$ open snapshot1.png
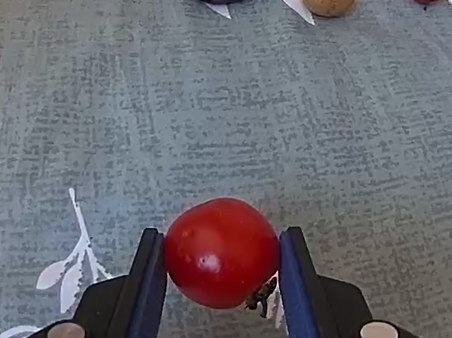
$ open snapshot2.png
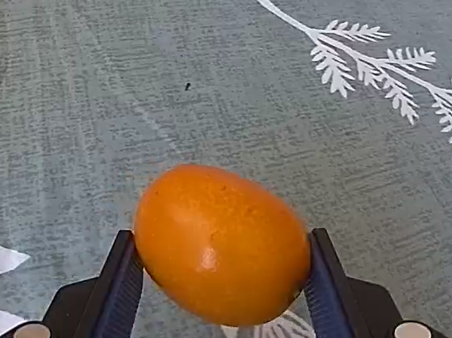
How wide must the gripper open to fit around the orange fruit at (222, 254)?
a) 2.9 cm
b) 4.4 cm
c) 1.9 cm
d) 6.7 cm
b
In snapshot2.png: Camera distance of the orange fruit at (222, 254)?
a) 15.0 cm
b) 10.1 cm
b
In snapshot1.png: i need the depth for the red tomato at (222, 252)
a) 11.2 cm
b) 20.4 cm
a
